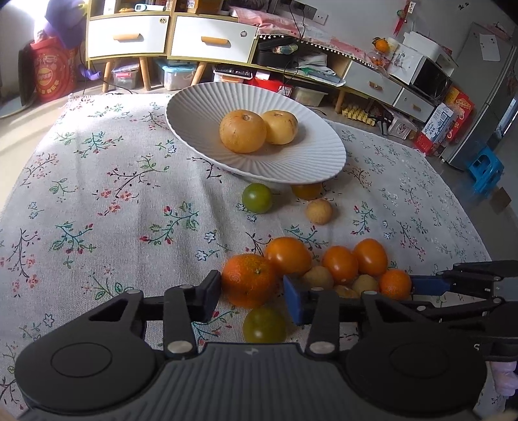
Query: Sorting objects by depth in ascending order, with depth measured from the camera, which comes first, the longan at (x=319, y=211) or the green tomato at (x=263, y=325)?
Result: the green tomato
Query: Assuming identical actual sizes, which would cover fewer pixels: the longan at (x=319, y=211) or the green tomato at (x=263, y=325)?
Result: the longan
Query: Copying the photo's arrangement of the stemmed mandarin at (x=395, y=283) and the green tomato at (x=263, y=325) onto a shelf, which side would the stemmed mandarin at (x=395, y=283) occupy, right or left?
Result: right
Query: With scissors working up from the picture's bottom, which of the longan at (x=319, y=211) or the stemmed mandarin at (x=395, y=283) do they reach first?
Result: the stemmed mandarin
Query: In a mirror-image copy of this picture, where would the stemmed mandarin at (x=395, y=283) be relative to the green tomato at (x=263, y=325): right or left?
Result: left
